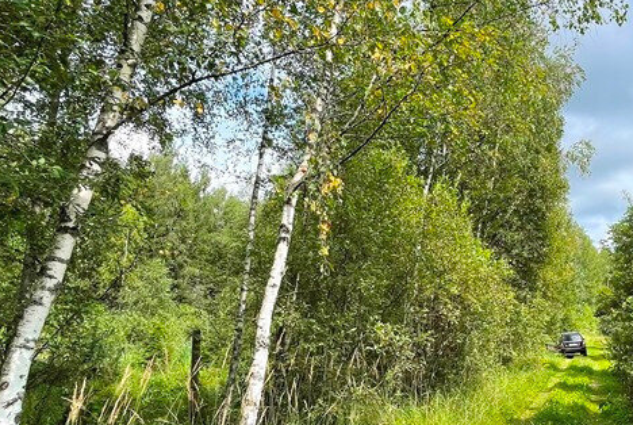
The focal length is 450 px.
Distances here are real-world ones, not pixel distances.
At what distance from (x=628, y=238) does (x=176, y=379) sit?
40.2 feet

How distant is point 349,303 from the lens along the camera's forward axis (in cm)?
826

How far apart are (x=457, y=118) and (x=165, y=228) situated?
289 inches

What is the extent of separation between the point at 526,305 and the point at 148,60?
13.6 metres

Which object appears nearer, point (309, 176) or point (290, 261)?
point (309, 176)

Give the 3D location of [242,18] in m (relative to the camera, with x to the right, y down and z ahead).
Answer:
(-0.55, -1.83, 5.32)

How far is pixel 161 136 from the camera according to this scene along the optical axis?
6.64 metres

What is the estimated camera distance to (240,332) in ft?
25.5

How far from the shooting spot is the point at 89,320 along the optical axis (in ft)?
26.1

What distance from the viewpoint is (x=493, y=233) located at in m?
17.8

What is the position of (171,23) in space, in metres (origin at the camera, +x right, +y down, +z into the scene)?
(-1.25, -1.80, 5.66)

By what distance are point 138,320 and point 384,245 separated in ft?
22.8

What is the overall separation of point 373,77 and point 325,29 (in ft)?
2.46

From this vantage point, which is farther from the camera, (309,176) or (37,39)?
(309,176)

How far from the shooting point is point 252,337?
29.5 ft

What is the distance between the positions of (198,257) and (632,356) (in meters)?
20.8

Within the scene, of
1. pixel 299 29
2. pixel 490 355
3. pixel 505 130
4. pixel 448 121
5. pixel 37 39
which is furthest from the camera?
pixel 505 130

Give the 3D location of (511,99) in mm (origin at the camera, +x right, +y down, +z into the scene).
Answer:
(4035, -2289, 8952)

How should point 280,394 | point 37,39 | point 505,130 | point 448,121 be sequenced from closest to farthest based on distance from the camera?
point 37,39 → point 448,121 → point 280,394 → point 505,130

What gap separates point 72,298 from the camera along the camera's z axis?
24.3 ft

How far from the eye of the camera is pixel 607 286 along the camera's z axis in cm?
1129

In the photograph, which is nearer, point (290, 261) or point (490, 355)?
point (290, 261)

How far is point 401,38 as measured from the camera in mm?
5183
